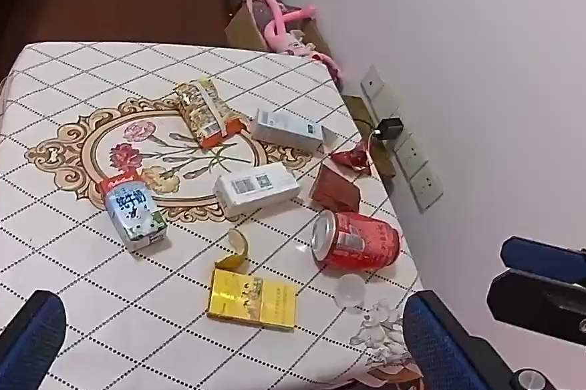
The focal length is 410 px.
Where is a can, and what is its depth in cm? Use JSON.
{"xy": [357, 240], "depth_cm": 48.6}
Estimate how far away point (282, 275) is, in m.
0.496
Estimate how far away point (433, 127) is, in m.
0.913
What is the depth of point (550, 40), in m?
0.589
